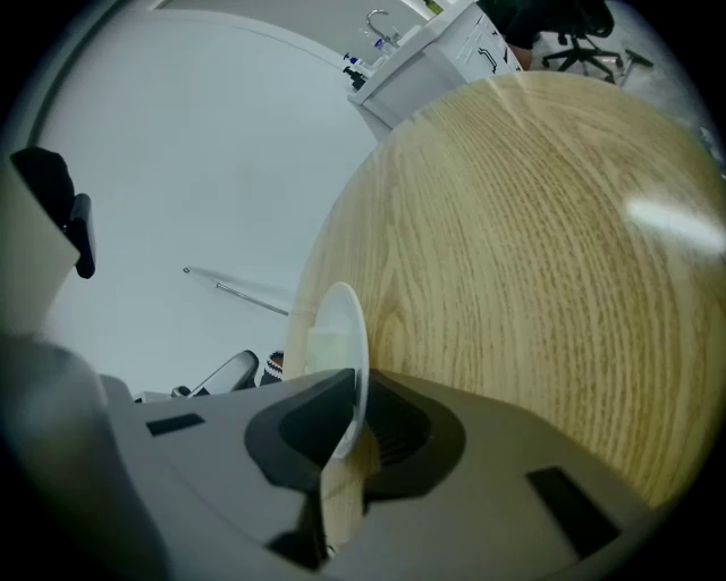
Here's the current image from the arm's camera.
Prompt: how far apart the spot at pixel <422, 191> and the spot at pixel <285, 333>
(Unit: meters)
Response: About 0.893 m.

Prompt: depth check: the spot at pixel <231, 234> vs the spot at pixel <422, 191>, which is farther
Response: Farther: the spot at pixel <231, 234>

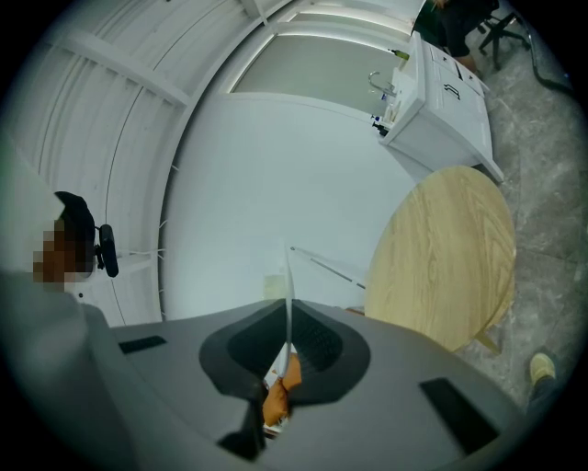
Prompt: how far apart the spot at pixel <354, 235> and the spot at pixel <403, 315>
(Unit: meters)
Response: About 0.694 m.

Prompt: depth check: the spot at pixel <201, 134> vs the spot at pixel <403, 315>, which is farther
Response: Farther: the spot at pixel <201, 134>

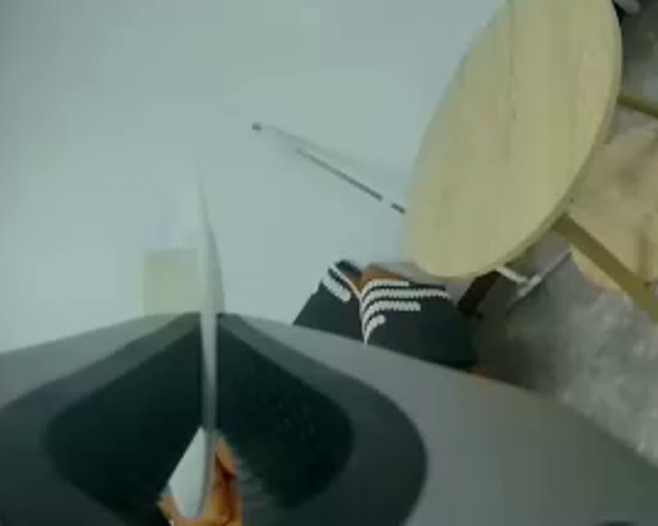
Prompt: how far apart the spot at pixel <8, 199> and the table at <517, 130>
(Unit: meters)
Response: About 1.802 m.

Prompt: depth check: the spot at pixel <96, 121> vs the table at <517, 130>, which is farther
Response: Farther: the spot at pixel <96, 121>

